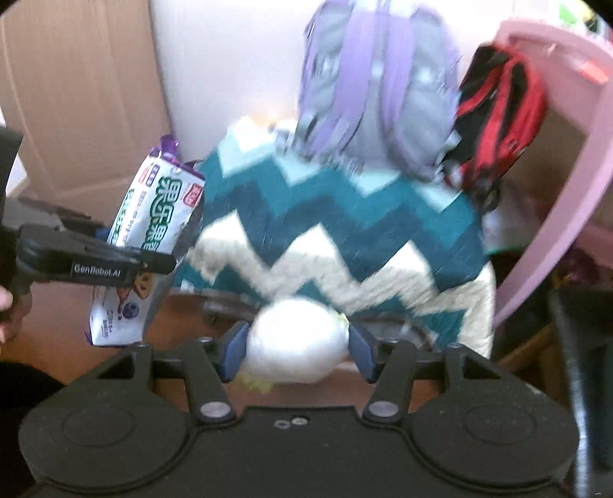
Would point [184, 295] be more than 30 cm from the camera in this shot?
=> Yes
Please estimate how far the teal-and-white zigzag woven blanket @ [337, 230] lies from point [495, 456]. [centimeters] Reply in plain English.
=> About 44.0 cm.
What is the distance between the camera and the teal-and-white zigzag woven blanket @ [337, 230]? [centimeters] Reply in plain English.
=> Its depth is about 46.5 cm.
